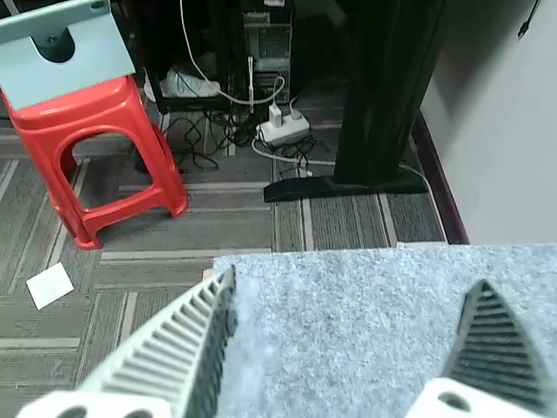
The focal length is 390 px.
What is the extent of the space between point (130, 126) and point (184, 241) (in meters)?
0.347

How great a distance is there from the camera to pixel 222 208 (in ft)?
3.610

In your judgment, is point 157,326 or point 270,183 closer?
point 157,326

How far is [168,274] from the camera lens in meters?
1.025

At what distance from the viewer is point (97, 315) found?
98.9cm

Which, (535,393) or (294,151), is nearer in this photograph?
(535,393)

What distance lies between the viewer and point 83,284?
1.021m

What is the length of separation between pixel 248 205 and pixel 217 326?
1004mm

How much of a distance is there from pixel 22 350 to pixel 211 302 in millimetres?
1104

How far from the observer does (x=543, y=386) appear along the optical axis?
74 mm

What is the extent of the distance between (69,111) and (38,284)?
1.673 feet

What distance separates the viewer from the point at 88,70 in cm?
79.1

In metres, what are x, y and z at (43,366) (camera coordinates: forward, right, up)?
(0.963, -0.553, -0.387)

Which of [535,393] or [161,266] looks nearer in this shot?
[535,393]

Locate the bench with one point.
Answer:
(348, 340)

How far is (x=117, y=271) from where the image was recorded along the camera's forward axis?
1028mm

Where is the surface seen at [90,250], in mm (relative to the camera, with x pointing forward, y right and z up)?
(1046, -476, -116)

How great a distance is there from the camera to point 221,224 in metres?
1.080
